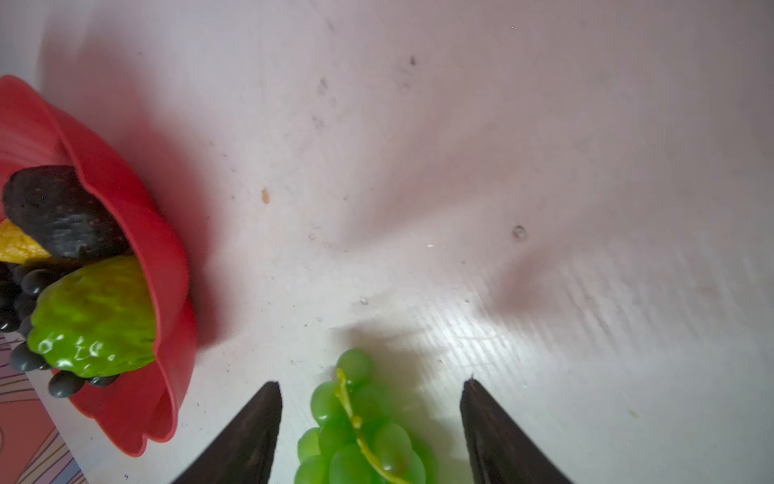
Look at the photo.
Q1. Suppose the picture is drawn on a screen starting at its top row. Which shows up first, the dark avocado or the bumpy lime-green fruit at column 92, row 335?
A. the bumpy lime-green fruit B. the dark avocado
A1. B.

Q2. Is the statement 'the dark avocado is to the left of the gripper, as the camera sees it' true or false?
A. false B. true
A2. B.

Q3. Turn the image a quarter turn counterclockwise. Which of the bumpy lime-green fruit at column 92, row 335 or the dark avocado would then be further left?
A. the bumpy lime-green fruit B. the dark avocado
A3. B.

